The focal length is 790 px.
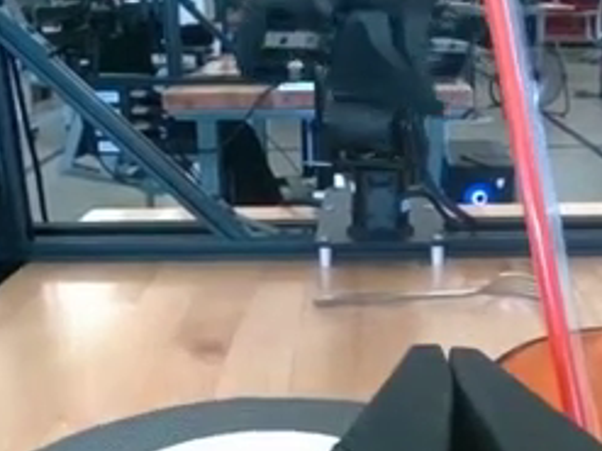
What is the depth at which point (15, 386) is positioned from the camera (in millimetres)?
494

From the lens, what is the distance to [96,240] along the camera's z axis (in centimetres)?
70.6

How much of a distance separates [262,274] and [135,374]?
17.4 centimetres

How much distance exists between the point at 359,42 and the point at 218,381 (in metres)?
0.243

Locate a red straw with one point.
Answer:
(539, 245)

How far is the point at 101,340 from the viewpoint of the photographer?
0.553m

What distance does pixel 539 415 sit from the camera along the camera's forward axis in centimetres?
8.1

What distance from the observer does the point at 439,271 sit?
25.15 inches

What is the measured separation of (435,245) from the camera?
26.26 inches

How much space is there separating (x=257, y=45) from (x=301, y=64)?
3.3 centimetres

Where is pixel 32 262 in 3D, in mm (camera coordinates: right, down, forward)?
(-230, 32, 710)

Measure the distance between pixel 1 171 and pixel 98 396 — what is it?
0.857 ft

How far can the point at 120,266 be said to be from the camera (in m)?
0.698

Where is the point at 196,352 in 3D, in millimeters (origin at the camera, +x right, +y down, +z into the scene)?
(-67, 83, 521)

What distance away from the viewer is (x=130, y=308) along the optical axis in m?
0.603

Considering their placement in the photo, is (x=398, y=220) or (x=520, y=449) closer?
(x=520, y=449)
